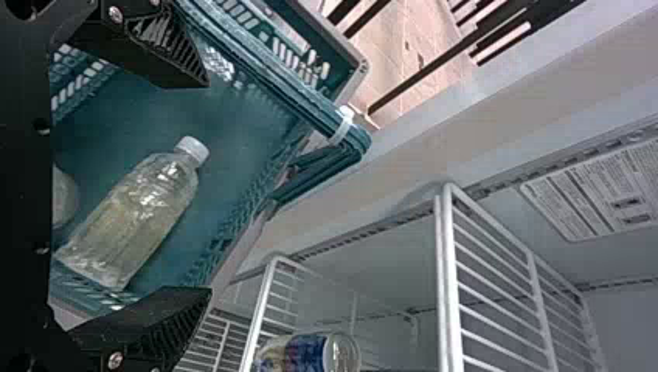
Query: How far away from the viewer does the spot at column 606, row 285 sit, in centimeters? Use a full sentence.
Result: The estimated depth of the spot at column 606, row 285 from the camera is 43.6 centimeters.
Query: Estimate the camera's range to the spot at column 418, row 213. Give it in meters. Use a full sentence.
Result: Along the camera's viewing axis, the spot at column 418, row 213 is 0.356 meters out.
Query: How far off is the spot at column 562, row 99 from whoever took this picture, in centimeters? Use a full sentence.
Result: The spot at column 562, row 99 is at a depth of 22.2 centimeters.
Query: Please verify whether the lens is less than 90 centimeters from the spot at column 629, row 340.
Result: yes
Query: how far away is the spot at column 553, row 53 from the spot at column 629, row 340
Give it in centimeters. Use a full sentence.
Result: A string stretched from the spot at column 629, row 340 to the spot at column 553, row 53 would measure 40.9 centimeters.
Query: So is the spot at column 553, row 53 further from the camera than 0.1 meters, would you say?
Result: yes
